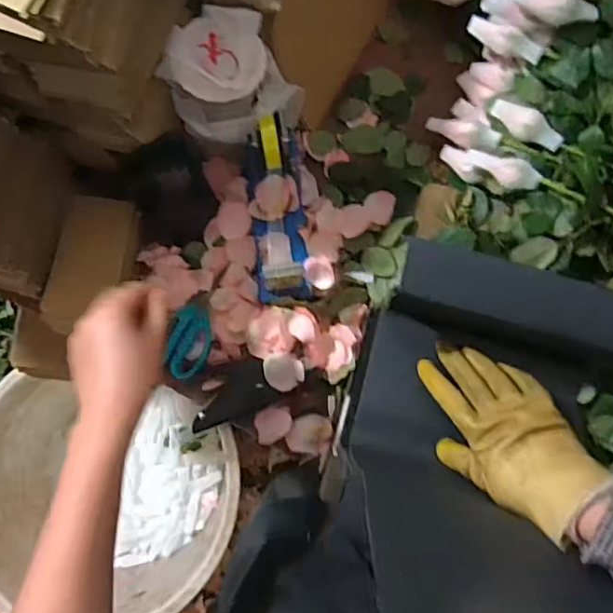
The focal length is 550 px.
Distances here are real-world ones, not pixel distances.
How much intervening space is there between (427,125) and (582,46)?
0.18 metres

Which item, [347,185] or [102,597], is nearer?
[102,597]

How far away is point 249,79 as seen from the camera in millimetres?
510

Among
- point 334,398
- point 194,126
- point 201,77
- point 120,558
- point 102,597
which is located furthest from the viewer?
point 120,558

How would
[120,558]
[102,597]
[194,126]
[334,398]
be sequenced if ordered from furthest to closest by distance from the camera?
[120,558] > [334,398] > [194,126] > [102,597]

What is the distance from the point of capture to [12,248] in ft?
1.75

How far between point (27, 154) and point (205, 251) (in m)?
0.23

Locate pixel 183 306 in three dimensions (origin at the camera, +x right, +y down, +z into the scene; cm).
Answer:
(-14.7, 0.0, 64.4)

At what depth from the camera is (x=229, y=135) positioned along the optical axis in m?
0.57

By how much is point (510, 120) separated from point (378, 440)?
39.9cm

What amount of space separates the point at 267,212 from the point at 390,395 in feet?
0.83

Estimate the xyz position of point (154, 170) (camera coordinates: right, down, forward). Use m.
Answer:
(-0.214, -0.191, 0.746)

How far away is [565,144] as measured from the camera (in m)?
0.64

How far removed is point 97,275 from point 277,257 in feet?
0.69

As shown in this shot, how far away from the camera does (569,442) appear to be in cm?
48.0

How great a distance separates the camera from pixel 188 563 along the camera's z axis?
1350 millimetres

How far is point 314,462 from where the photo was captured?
623 mm

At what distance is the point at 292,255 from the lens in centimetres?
64.4

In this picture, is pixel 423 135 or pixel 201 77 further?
pixel 423 135

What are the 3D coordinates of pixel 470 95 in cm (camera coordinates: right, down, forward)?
(20.6, -26.7, 68.9)

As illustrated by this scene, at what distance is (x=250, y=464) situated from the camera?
1.50 metres

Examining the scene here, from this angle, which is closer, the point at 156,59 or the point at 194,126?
the point at 156,59

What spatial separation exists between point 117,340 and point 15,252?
0.658ft
